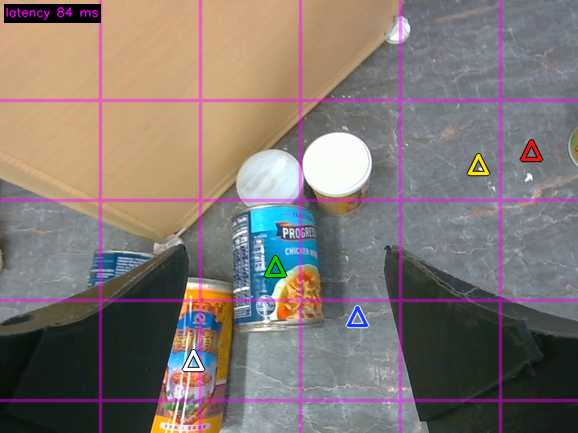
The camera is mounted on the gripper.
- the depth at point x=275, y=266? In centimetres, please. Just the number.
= 30.7
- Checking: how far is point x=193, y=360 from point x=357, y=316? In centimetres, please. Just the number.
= 16.5
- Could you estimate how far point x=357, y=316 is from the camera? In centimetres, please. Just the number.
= 36.2
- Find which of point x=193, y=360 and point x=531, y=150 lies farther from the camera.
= point x=531, y=150
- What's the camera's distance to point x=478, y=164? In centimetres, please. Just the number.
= 38.8
